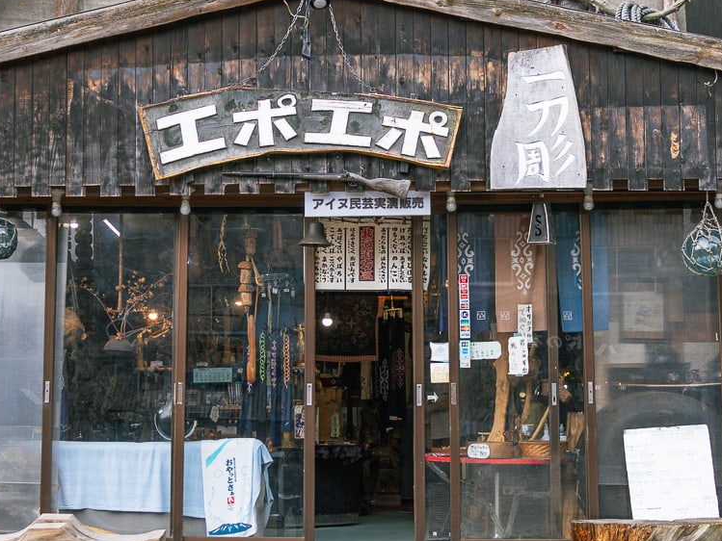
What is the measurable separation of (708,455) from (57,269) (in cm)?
586

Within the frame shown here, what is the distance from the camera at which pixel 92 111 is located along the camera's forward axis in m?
8.13

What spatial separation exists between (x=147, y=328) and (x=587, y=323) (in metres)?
3.87

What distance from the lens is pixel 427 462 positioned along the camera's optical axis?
27.9 feet

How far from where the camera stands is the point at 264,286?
8698mm

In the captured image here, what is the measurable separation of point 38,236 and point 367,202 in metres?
2.97

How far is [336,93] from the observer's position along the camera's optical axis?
320 inches

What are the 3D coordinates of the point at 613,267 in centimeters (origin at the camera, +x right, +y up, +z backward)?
(221, 3, -869)

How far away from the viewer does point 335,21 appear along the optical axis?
8.23 metres

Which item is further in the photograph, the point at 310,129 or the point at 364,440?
the point at 364,440

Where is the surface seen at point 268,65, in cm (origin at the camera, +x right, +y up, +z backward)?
(-78, 172, -817)

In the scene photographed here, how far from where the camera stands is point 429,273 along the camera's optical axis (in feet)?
28.5

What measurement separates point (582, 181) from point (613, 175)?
266mm

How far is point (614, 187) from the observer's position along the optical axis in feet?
27.0

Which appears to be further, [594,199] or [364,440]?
[364,440]

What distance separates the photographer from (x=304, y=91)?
815 centimetres

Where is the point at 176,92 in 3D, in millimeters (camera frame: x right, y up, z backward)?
(-1545, 1493, -8142)

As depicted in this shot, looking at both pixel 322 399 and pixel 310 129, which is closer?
pixel 310 129

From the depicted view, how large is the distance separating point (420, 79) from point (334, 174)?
3.56ft

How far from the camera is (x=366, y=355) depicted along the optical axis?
1223 cm

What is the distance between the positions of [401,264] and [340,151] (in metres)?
1.30
